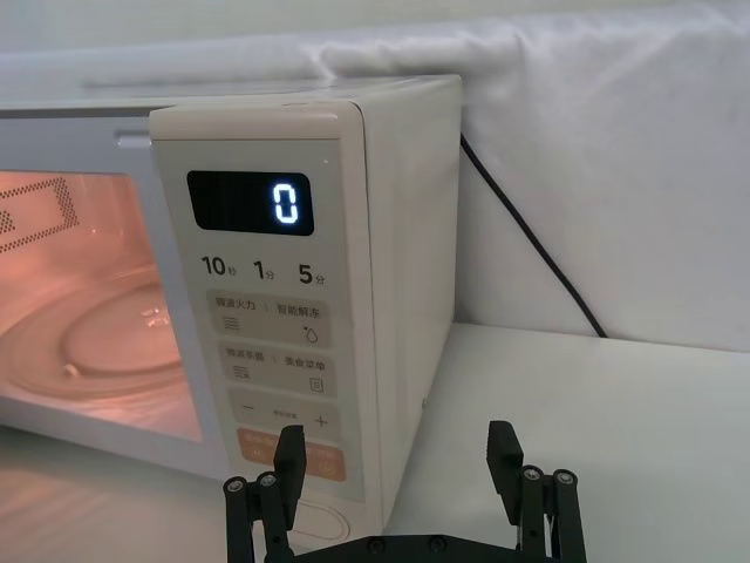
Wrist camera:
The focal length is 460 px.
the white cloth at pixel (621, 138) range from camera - 37.9 cm
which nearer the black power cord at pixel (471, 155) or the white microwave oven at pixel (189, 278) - the white microwave oven
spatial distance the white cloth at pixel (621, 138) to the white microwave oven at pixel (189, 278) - 35.7 cm
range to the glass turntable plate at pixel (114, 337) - 40.1 cm
